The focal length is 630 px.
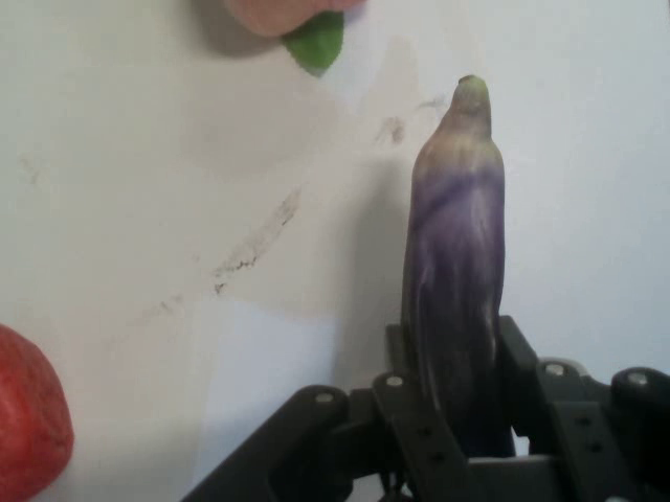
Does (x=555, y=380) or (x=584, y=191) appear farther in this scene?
(x=584, y=191)

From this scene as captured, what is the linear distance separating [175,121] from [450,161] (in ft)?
0.42

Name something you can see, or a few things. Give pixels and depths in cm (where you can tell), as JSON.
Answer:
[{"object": "eggplant", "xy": [455, 263], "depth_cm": 16.1}, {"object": "peach", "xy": [282, 14]}]

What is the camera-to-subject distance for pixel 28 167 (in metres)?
0.24

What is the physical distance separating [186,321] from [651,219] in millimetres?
192

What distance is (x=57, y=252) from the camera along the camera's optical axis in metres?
0.24

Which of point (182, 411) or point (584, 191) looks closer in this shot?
point (182, 411)

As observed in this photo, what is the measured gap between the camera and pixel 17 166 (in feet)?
0.78

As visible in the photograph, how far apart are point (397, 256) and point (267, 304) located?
2.13 inches

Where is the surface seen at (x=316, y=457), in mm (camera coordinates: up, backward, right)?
(-41, -125, -4)

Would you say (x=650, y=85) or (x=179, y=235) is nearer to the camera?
(x=179, y=235)

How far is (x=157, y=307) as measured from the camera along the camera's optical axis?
237 millimetres

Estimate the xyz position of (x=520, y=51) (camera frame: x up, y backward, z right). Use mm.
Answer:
(83, -267, 77)

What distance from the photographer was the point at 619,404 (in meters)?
0.14

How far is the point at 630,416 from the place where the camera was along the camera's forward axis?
135 millimetres

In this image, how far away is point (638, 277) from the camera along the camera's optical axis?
0.852 feet

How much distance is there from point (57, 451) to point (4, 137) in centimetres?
12.1

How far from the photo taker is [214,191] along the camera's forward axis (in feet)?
0.81
